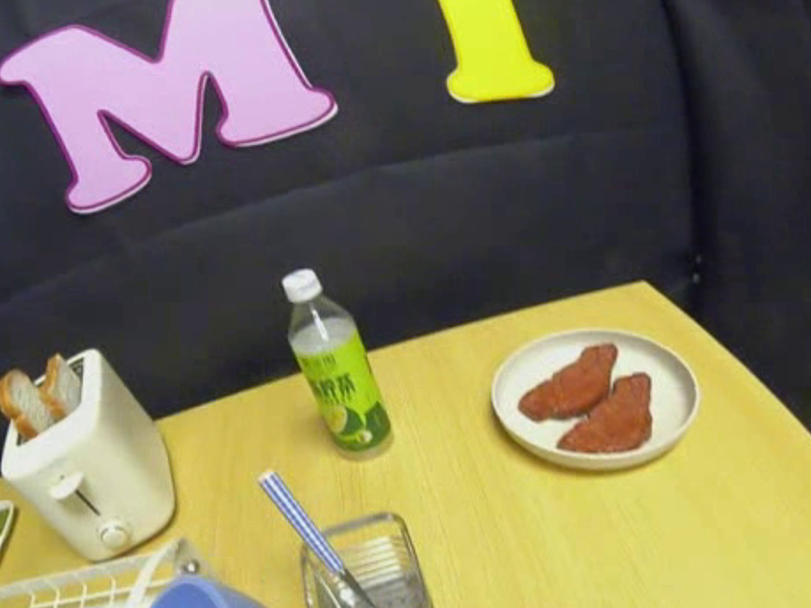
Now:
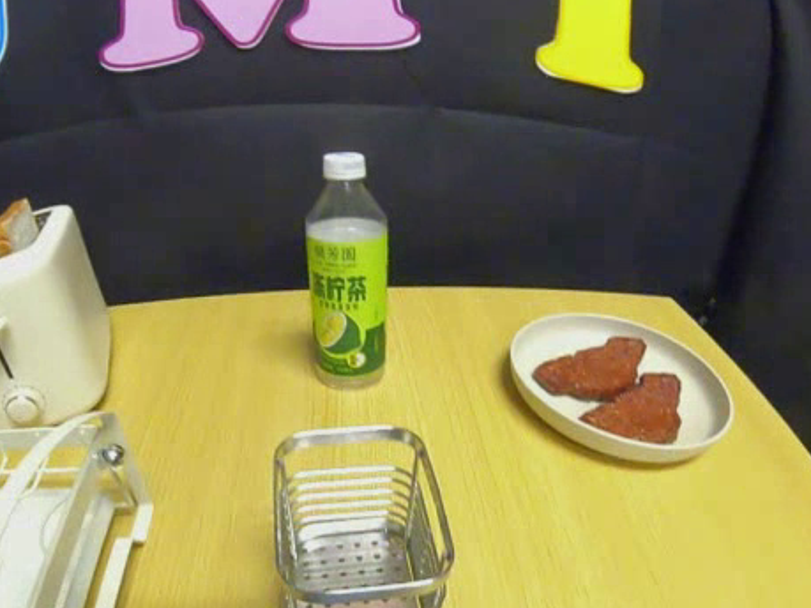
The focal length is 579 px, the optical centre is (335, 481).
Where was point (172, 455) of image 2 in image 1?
[239, 543]
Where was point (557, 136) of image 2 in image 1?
[494, 158]
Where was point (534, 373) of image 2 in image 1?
[518, 407]
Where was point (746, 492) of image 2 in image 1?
[723, 467]
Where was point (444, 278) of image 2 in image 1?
[433, 323]
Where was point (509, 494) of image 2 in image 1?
[509, 524]
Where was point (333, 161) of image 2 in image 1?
[291, 285]
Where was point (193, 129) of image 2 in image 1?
[171, 251]
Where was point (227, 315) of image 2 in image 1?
[257, 406]
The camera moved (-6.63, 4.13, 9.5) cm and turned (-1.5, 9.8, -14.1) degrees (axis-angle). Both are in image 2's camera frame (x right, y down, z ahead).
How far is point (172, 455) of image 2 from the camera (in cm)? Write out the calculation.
Match in image 1: (239, 543)
Lens distortion: too large to triangulate
Depth ≈ 41.2 cm
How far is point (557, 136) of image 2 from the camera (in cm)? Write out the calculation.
Match in image 1: (494, 158)
Lens distortion: too large to triangulate
Depth ≈ 54.0 cm
